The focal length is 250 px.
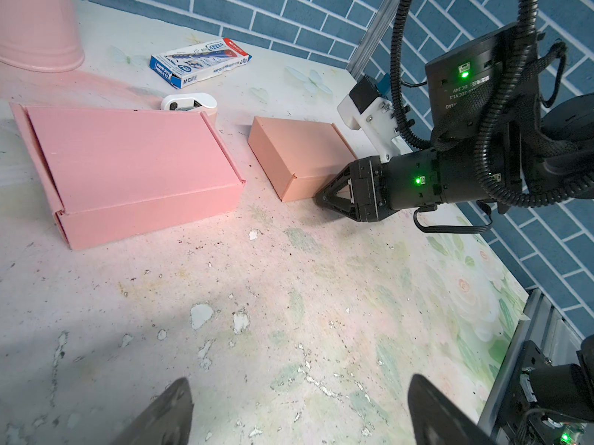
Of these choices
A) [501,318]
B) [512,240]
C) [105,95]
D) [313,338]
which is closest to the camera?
[313,338]

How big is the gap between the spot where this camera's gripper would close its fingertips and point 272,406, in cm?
14.2

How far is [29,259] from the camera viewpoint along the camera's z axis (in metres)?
0.184

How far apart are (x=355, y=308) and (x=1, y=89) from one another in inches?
16.45

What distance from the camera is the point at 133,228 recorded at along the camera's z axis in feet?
0.721

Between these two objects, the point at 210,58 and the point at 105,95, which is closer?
the point at 105,95

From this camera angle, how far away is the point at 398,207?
0.942 feet

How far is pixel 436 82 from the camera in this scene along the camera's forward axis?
0.696ft

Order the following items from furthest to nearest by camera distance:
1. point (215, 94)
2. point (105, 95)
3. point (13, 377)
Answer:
point (215, 94) > point (105, 95) > point (13, 377)

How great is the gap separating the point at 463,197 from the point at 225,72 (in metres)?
0.417

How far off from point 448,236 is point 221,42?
1.818ft

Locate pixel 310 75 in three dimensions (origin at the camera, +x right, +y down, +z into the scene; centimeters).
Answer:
(3.1, -32.4, 62.3)

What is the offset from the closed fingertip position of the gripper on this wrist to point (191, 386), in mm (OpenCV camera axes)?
(-80, 60, 94)

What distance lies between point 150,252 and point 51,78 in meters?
0.225

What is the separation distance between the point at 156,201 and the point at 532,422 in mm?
519

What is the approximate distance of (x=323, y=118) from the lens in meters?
0.532

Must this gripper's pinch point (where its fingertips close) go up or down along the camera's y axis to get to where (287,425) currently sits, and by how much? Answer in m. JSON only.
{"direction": "down", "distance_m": 0.100}

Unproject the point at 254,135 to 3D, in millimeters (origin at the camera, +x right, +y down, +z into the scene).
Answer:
(-59, -111, 358)

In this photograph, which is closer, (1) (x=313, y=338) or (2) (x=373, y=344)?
(1) (x=313, y=338)

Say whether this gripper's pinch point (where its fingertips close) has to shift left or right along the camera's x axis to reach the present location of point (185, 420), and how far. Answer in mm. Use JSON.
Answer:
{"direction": "left", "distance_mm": 38}

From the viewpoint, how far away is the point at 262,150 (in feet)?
1.154

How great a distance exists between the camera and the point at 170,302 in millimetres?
210

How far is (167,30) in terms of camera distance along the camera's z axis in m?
0.440

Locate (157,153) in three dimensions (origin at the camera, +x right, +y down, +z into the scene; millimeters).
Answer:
(-129, -58, 237)

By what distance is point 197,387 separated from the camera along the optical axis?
18.5cm

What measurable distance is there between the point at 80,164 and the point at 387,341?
0.341 m

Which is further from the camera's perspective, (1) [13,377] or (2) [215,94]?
(2) [215,94]
